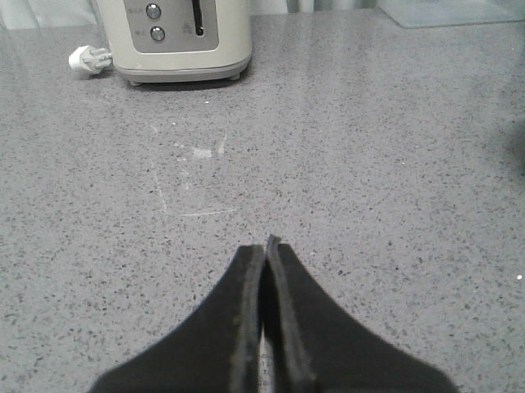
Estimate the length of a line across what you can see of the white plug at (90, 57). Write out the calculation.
Real size ≈ 3.2 cm
Edge pixels: (87, 74), (93, 46)
Apparent size = √((93 - 87)² + (74 - 46)²) = 29 px
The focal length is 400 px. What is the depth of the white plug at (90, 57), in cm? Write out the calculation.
Distance from the camera = focal length × real size / apparent size = 400 × 3.2 / 29 = 44.1 cm
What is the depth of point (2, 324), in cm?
21.9
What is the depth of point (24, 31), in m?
0.609
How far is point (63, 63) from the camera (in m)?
0.506
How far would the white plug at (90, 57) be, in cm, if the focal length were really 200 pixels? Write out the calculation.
Distance from the camera = focal length × real size / apparent size = 200 × 3.2 / 29 = 22.1 cm
